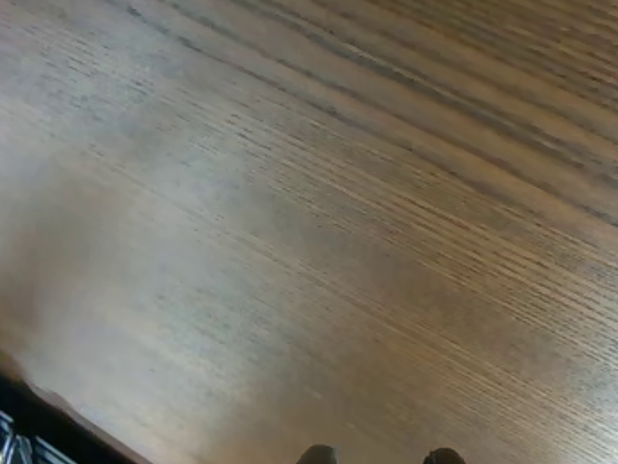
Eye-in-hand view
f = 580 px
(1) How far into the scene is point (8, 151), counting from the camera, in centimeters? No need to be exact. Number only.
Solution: 30
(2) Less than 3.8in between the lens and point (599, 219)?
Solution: no
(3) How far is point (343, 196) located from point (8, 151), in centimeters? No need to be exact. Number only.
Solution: 19
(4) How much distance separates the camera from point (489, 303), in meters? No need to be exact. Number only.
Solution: 0.19
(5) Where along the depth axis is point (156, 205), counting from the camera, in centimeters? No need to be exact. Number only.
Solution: 26
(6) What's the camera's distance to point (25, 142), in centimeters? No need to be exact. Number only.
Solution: 29
